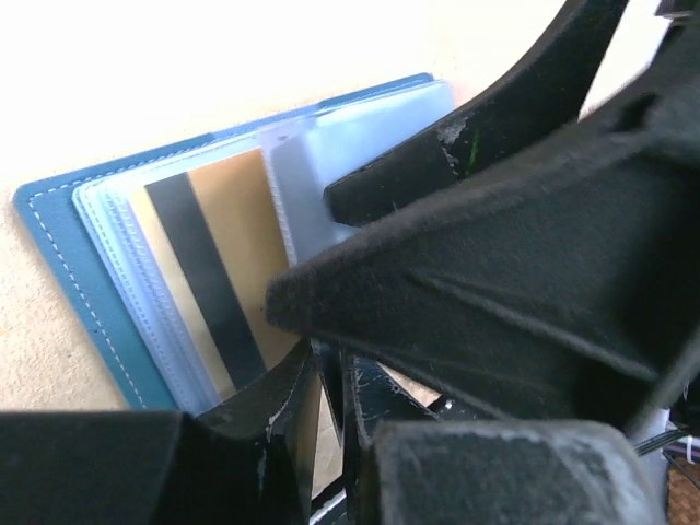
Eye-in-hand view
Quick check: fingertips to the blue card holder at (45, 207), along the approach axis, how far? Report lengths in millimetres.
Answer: 6 mm or so.
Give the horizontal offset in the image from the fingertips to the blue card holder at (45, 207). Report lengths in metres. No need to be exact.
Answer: Estimate: 0.07 m left.
